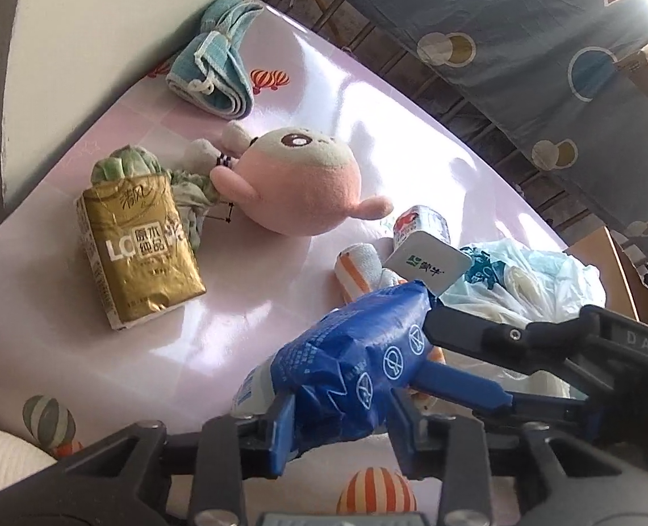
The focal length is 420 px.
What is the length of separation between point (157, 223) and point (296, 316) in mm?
116

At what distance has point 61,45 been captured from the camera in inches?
6.78

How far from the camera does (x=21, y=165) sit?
21.1 centimetres

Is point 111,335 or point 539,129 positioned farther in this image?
point 539,129

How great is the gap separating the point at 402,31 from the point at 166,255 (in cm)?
136.4

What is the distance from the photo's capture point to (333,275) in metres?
0.32

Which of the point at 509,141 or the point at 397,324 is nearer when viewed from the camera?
the point at 397,324

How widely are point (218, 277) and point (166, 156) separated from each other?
4.15 inches

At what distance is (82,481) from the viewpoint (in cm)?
6.2

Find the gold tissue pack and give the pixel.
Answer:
(140, 247)

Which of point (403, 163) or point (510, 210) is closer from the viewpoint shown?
point (403, 163)

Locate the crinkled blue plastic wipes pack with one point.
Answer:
[362,366]

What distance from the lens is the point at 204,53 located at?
305 millimetres

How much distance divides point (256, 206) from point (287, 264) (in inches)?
1.93

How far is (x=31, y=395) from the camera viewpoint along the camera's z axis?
0.540ft

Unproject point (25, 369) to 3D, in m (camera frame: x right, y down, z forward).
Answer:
(-0.150, 0.049, 0.167)

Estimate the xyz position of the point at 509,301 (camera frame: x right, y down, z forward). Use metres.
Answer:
(0.154, 0.030, 0.327)

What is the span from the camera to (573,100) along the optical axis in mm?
1232

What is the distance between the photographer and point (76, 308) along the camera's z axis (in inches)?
7.79
